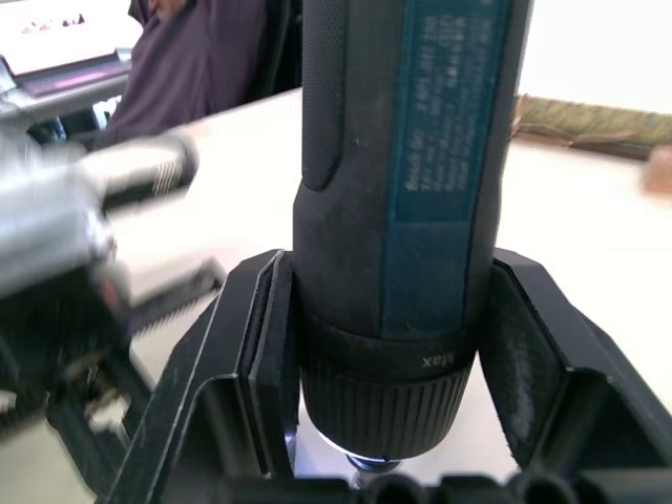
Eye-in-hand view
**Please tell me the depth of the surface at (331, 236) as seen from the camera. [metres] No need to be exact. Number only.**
0.07

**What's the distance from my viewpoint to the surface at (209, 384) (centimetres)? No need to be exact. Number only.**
6

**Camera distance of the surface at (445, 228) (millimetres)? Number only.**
63

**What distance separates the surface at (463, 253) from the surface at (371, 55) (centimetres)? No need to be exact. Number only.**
3

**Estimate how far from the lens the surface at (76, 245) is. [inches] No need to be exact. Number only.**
4

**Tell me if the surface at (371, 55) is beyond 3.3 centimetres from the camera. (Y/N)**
Y.

